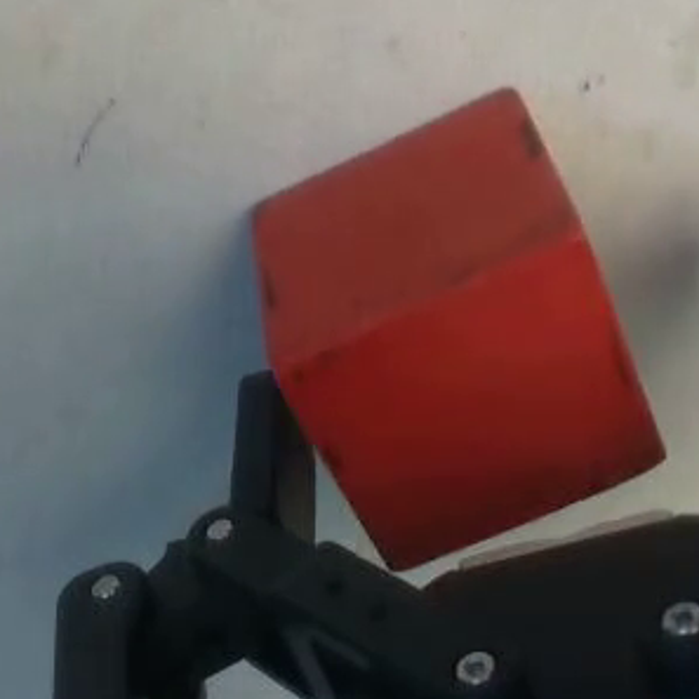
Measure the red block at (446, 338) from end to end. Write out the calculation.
True size ≈ 6.7 cm
Edge pixels: (362, 156), (529, 519)
Apparent size = √((529 - 362)² + (519 - 156)²) = 400 px
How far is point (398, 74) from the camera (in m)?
0.234
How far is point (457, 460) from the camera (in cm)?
22.2
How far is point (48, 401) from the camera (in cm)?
26.9
